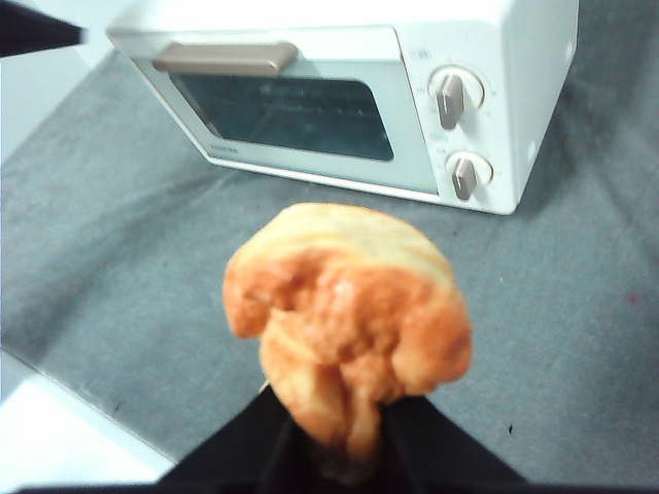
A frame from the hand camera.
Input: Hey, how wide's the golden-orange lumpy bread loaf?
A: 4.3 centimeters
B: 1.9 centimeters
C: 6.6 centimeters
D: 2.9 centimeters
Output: A
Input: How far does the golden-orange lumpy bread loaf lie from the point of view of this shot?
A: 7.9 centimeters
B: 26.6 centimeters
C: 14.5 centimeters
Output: A
